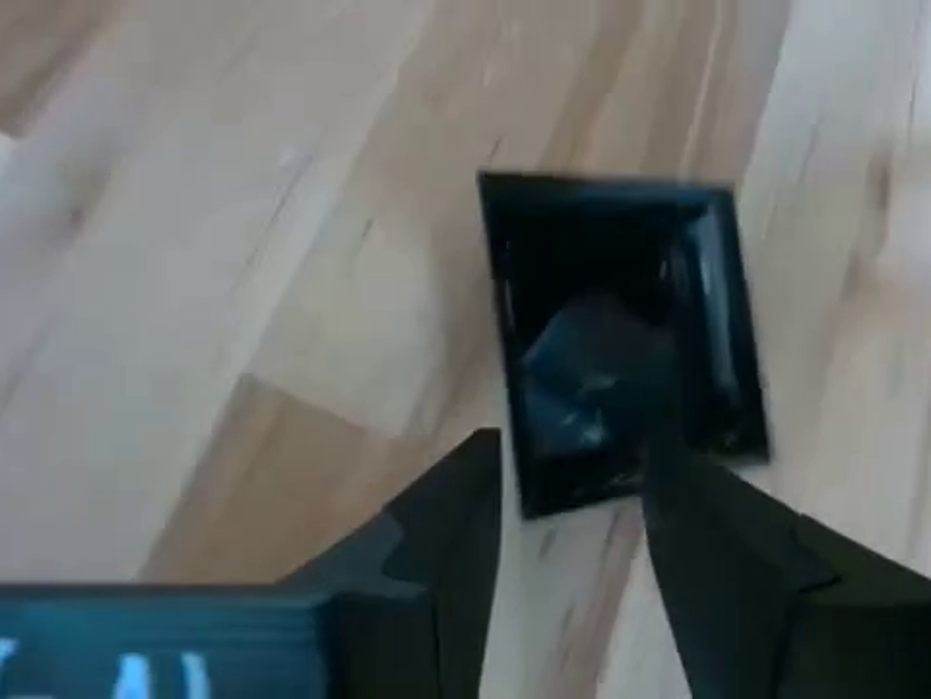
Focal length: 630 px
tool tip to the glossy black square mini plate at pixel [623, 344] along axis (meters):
0.025
